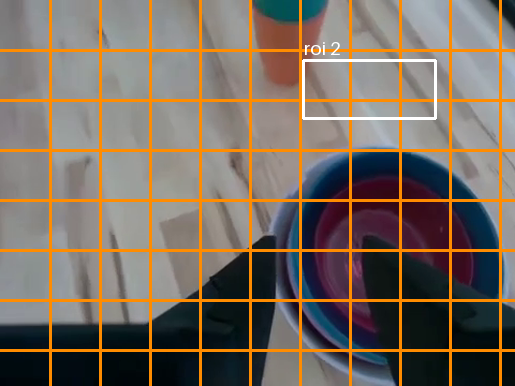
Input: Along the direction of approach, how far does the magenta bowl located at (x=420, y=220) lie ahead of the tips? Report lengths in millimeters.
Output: About 175 millimeters.
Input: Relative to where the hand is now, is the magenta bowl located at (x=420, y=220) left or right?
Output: Right.
